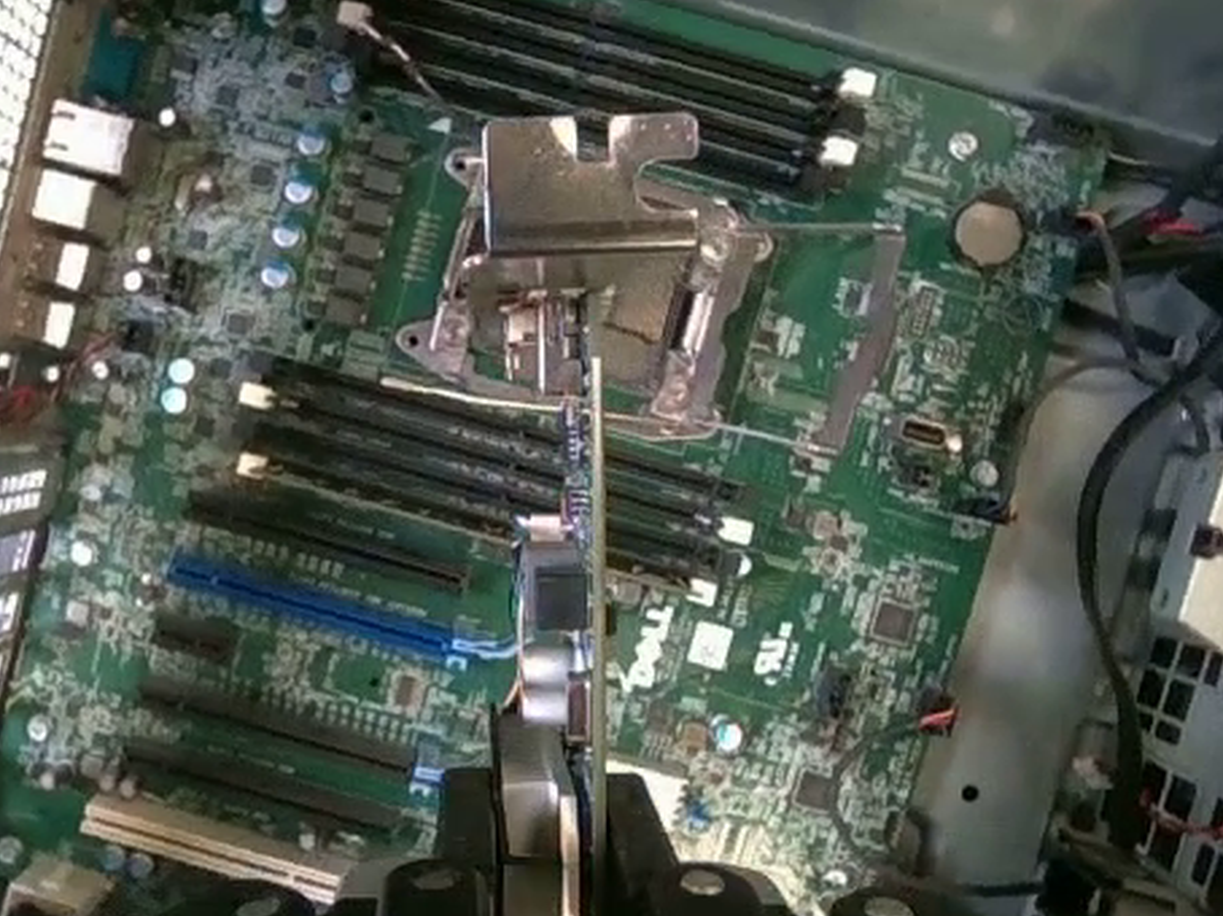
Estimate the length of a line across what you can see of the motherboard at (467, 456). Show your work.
True span ≈ 28.9 cm
Edge pixels: (69, 376), (982, 561)
Span in the image = √((982 - 69)² + (561 - 376)²) = 932 px
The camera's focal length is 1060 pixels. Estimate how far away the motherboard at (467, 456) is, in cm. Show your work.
Distance = focal length × true span / span in the image = 1060 × 28.9 / 932 = 32.9 cm
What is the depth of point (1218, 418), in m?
0.32
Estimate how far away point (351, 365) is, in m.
0.33
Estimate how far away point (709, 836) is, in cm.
33.1
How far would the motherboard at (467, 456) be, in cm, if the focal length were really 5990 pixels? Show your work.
Distance = focal length × true span / span in the image = 5990 × 28.9 / 932 = 185.7 cm
